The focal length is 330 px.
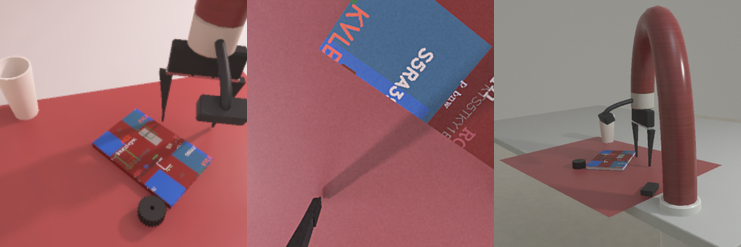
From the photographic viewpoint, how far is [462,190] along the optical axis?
0.591 feet

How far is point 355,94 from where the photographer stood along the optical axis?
16.0 centimetres

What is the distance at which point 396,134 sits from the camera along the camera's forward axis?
0.551 feet

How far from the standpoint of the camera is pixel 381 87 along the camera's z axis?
0.15 meters

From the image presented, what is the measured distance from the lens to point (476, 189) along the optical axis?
0.590ft

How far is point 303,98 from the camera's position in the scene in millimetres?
162

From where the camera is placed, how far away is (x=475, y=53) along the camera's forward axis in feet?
0.45

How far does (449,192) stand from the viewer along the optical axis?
0.595ft
